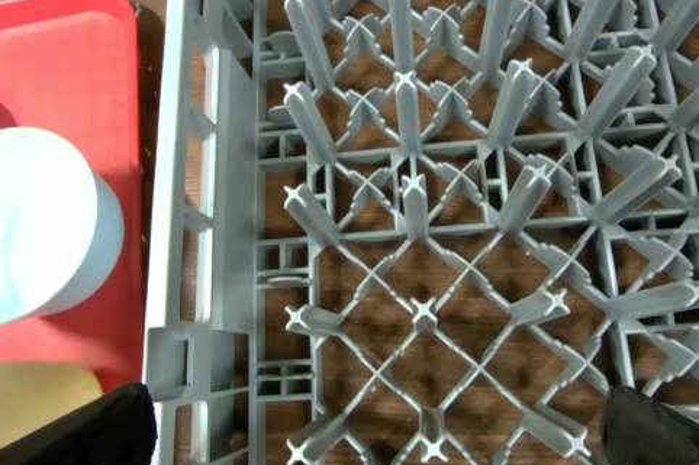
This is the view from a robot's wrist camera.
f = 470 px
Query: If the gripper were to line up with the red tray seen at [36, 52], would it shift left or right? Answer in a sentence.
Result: To grasp the red tray, the jaws have to slide left.
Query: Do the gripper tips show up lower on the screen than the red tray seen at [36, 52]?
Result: Yes.
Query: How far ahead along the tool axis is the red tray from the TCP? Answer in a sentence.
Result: Projected onto the approach axis, the distance from the fingertips to the red tray comes to 0.304m.
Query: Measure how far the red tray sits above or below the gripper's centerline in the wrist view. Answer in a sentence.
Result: In the gripper frame, the vertical correction needed to align with the red tray is 0.050m up.
